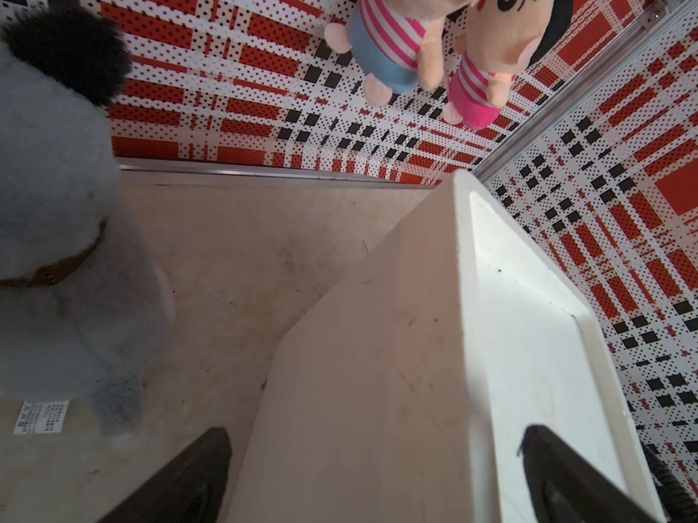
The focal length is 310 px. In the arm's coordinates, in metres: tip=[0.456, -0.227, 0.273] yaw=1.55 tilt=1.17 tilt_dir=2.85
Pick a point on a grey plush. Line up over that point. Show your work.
Grey plush: at (25, 209)
Going straight down, the gripper lands at: (219, 482)
Gap right in the picture: about -0.137 m
Gap up in the picture: about 0.086 m
Picture right, in the arm's axes = (cos(yaw), sin(yaw)) = (cos(1.55), sin(1.55)) = (0.021, 1.000)
Picture up, in the arm's axes = (-sin(yaw), cos(yaw)) = (-1.000, 0.021)
Move = gap right * picture right + gap up * picture up = -0.137 * (0.021, 1.000) + 0.086 * (-1.000, 0.021) = (-0.089, -0.135) m
New position = tip + move = (0.456, -0.227) + (-0.089, -0.135) = (0.367, -0.362) m
Length of the move = sqrt((-0.089)^2 + (-0.135)^2) = 0.162 m
Lined up before moving (within 0.02 m)? 0.162 >= 0.02, so no
